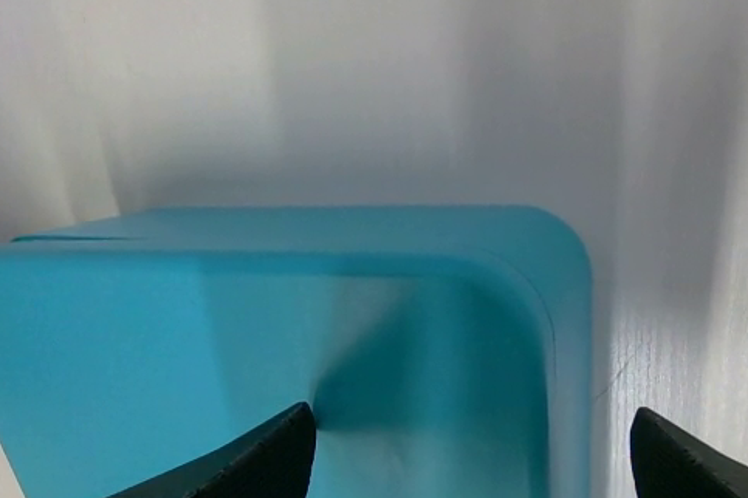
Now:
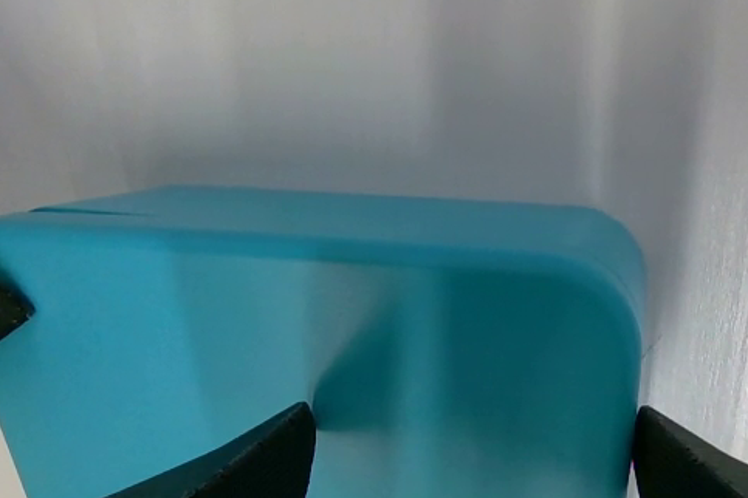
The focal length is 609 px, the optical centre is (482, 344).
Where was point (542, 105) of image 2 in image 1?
[507, 119]
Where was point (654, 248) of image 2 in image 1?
[627, 258]
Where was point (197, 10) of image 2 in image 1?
[174, 39]
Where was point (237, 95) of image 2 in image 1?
[216, 120]
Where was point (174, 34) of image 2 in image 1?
[154, 64]
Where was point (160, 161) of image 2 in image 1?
[149, 186]
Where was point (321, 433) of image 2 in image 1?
on the gripper
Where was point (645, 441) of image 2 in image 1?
on the gripper
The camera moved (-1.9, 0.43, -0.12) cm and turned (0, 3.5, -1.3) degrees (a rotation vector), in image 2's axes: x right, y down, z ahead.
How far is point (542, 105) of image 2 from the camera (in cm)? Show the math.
In image 1: (507, 119)
Lens distortion: small
With the camera's turn undone = (507, 119) rotated by (0, -3.5, 1.3) degrees = (475, 119)
Disparity in x = 475 − 542 = -67 px
Pixels from centre = 475 − 482 = -7 px
Depth = (focal length × move right − pixels from centre × move ahead) ÷ disparity = (609 × (-1.9) − (-7) × (-0.12)) ÷ (-67) = (-1157.1 − 0.84) ÷ (-67) = -1157.94 ÷ (-67) = 17.3 cm
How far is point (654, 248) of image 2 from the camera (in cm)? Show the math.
In image 1: (627, 258)
Lens distortion: small
With the camera's turn undone = (627, 258) rotated by (0, -3.5, 1.3) degrees = (590, 262)
Disparity in x = 590 − 654 = -64 px
Pixels from centre = 590 − 482 = 108 px
Depth = (focal length × move right − pixels from centre × move ahead) ÷ disparity = (609 × (-1.9) − 108 × (-0.12)) ÷ (-64) = (-1157.1 − (-12.96)) ÷ (-64) = -1144.14 ÷ (-64) = 17.9 cm
